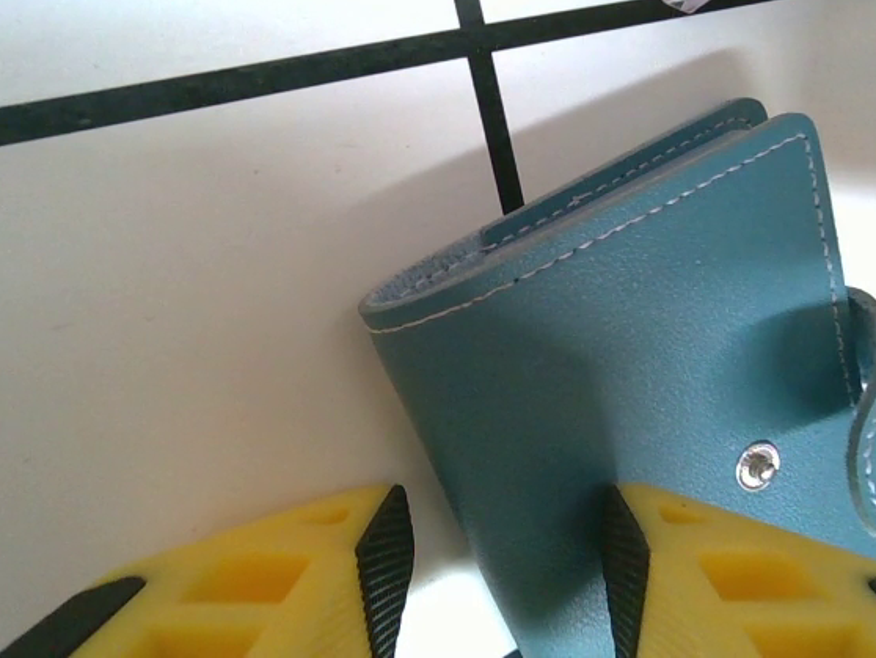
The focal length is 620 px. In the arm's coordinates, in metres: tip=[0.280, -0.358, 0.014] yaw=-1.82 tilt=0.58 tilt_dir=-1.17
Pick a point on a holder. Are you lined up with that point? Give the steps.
Holder: pixel (655, 344)
Where the gripper would land: (504, 511)
Offset right in the picture: about 0.019 m
Offset up in the picture: about 0.026 m
Picture right, in the arm's axes = (cos(yaw), sin(yaw)) = (cos(-1.82), sin(-1.82)) = (-0.247, -0.969)
Picture up, in the arm's axes = (-sin(yaw), cos(yaw)) = (0.969, -0.247)
Move = offset right * picture right + offset up * picture up = 0.019 * (-0.247, -0.969) + 0.026 * (0.969, -0.247) = (0.021, -0.025) m
New position = tip + move = (0.280, -0.358) + (0.021, -0.025) = (0.301, -0.383) m
Distance to move = sqrt(0.021^2 + (-0.025)^2) = 0.033 m
Lined up (within 0.02 m)? 0.033 >= 0.02, so no
